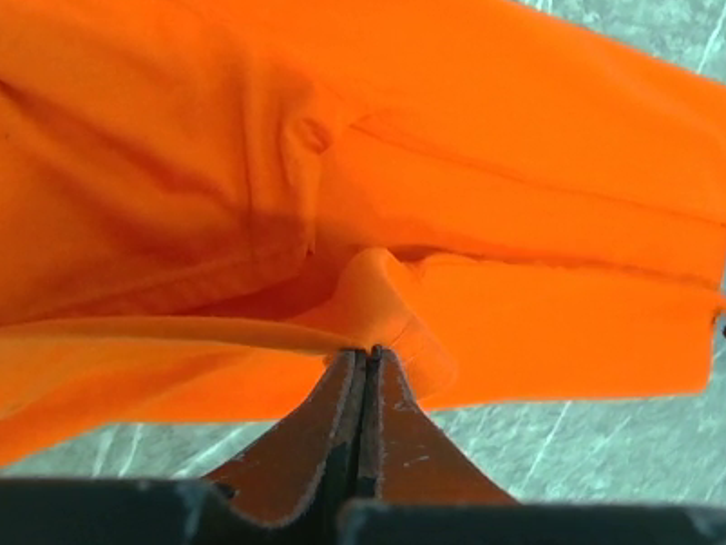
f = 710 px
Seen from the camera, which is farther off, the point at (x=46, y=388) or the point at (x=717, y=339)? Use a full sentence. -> Ranking the point at (x=46, y=388) and the point at (x=717, y=339) by depth, the farther comes out as the point at (x=717, y=339).
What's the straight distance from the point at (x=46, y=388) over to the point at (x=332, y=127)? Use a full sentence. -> The point at (x=46, y=388) and the point at (x=332, y=127) are 6.3 inches apart.
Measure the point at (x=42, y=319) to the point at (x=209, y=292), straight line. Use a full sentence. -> Measured point to point, the point at (x=42, y=319) and the point at (x=209, y=292) are 2.7 inches apart.
